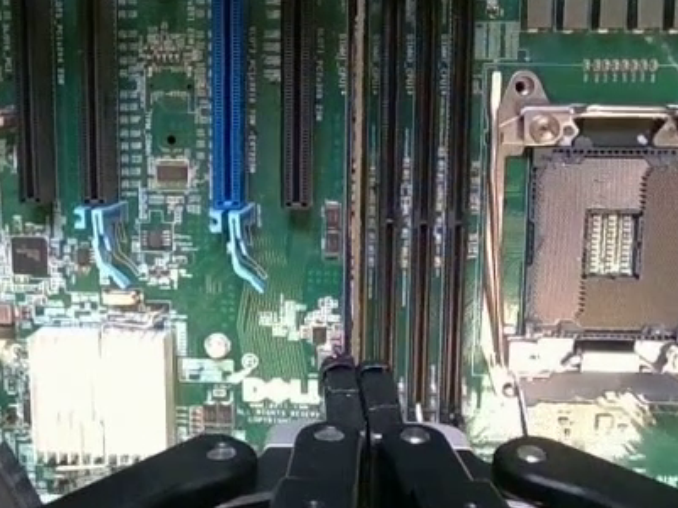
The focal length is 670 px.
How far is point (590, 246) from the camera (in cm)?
20.1
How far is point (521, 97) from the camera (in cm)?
19.8
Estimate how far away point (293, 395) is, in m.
0.214
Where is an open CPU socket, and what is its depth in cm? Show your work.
Position in the image: (614, 232)
Edges: (615, 370), (618, 105)
Size in the image = √((618 − 615)² + (370 − 105)²) = 265 px
Physical size ≈ 8.0 cm
Depth = focal length × physical size / size in the image = 670 × 8.0 / 265 = 20.2 cm
